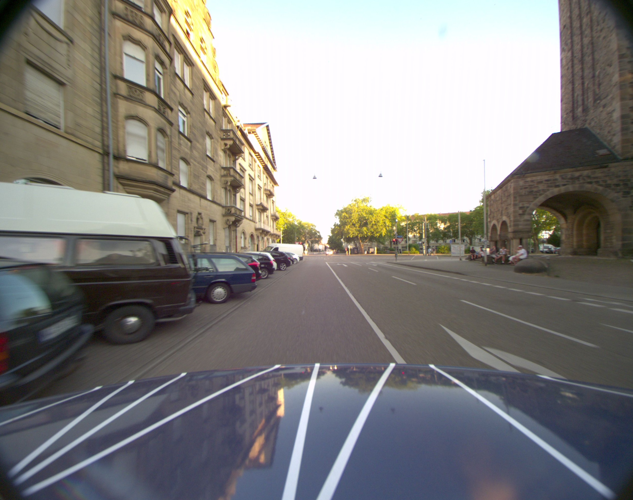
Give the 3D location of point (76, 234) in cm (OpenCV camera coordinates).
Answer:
(-364, -27, 335)

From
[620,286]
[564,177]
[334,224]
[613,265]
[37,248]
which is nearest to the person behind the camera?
[37,248]

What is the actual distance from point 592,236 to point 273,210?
41773 millimetres

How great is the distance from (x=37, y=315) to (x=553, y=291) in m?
13.0

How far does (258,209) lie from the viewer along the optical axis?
33.1 meters

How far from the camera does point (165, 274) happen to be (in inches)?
149

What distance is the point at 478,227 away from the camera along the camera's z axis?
65068mm

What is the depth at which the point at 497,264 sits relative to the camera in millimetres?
17027

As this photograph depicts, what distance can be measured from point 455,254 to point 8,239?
47.1m

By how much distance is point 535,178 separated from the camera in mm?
16188

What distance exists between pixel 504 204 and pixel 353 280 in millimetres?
16297

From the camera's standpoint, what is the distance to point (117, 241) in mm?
3589

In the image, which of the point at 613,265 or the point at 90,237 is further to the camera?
the point at 613,265

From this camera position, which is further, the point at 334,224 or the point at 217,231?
the point at 334,224

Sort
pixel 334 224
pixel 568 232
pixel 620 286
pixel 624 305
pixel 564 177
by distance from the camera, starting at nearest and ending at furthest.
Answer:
pixel 624 305
pixel 620 286
pixel 564 177
pixel 568 232
pixel 334 224

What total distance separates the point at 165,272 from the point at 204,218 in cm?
1536

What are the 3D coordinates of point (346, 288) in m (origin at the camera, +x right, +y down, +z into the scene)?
(1.20, 1.54, 9.42)

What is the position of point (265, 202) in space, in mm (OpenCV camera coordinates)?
(-7979, -7641, 33671)

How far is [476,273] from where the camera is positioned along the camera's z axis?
1341cm

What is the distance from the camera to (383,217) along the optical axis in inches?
2809

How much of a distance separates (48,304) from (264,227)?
3110 centimetres

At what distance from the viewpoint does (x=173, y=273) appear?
3.86 m
